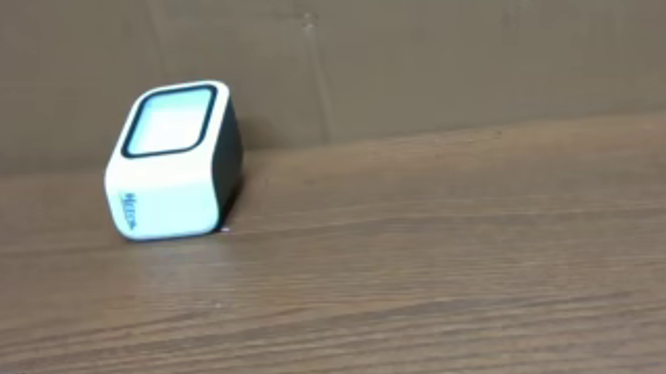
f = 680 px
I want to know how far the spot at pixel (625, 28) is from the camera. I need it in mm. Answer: ~550 millimetres
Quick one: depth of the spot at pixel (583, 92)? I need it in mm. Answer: ~584 millimetres
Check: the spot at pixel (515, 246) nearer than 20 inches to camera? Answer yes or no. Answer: yes
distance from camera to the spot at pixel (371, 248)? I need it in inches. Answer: ~18.6 inches
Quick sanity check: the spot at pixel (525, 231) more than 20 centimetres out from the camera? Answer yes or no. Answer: yes
